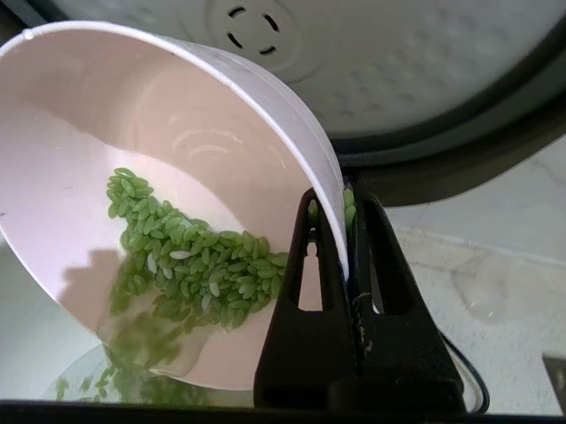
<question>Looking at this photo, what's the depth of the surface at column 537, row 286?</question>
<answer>44 cm</answer>
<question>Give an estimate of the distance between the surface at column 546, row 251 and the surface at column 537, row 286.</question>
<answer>6 cm</answer>
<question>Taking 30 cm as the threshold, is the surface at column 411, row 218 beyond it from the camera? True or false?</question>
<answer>true</answer>
